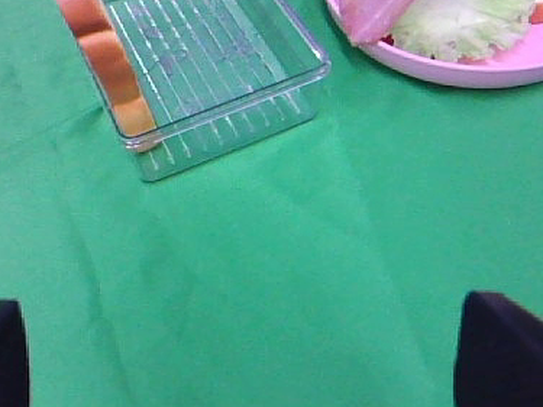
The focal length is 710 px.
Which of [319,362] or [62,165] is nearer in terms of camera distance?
[319,362]

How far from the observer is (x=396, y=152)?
44.2cm

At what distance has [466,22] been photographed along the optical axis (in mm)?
465

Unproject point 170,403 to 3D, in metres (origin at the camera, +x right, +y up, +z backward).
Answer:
(-0.050, -0.099, -0.360)

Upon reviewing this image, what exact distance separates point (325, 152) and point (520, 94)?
0.13m

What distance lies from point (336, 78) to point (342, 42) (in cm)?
3.5

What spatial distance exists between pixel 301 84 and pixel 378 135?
0.213 feet

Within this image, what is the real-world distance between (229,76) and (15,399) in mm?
386

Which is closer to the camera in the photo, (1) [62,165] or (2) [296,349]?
(2) [296,349]

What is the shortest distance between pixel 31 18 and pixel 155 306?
0.26 metres

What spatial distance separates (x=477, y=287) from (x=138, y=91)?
0.22 metres

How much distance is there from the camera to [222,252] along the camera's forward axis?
1.332 ft

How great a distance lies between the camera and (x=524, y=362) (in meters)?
0.10

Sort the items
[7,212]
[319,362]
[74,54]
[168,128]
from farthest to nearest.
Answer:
[74,54] > [7,212] > [168,128] > [319,362]

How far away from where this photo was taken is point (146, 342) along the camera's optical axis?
1.240 feet

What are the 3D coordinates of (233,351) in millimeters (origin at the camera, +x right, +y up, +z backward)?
(-20, -76, -374)

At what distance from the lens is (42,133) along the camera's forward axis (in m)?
0.46

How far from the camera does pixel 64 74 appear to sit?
48.8 cm

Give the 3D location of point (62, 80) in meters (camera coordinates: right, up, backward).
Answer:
(-0.145, 0.085, -0.486)

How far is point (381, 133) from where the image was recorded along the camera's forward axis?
0.45m

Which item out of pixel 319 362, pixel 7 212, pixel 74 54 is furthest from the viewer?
pixel 74 54

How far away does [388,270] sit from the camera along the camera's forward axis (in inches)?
15.66

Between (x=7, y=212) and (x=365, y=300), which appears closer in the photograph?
(x=365, y=300)
